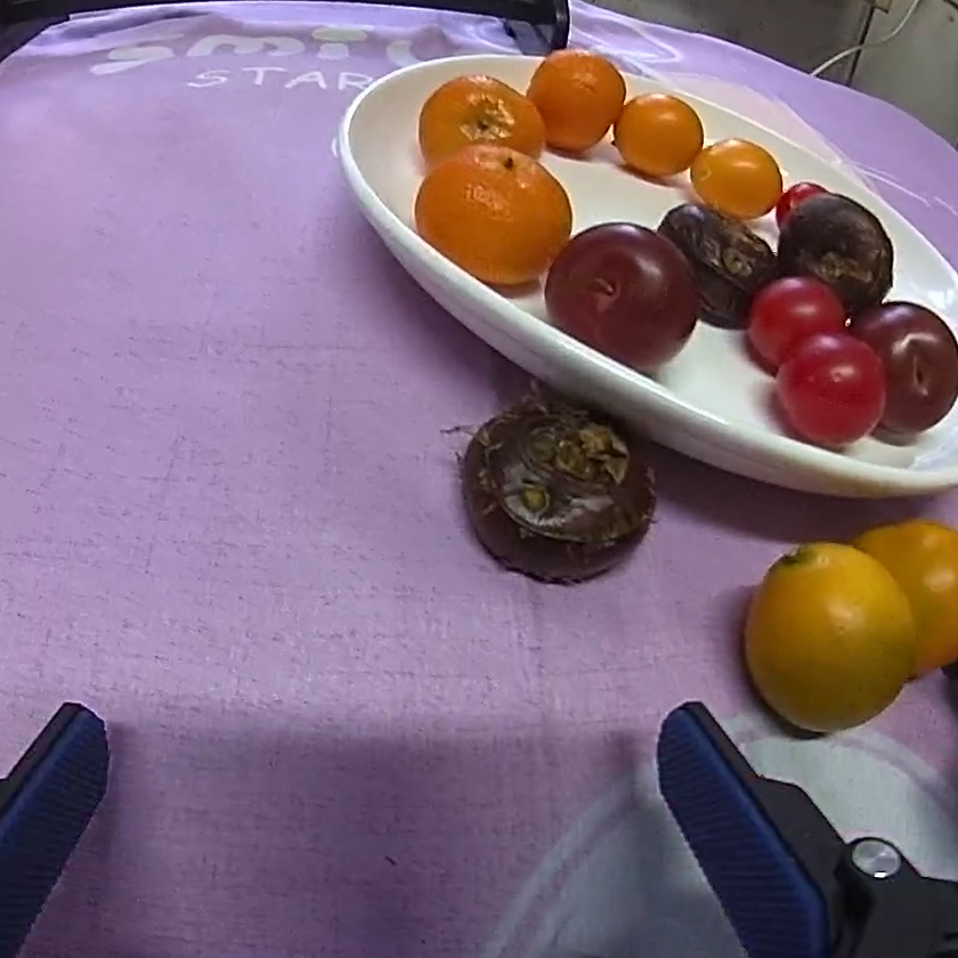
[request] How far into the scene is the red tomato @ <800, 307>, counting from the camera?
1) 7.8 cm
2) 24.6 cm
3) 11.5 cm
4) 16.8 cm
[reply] 4
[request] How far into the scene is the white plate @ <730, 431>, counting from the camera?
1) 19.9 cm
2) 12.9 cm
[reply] 2
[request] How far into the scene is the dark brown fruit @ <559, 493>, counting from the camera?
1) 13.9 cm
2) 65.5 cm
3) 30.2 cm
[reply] 1
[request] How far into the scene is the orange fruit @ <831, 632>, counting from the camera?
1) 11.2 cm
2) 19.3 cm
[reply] 1
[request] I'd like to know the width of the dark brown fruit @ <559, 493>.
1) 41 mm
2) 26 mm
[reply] 1
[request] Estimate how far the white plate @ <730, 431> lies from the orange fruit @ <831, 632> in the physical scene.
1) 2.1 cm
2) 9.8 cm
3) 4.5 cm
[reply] 3
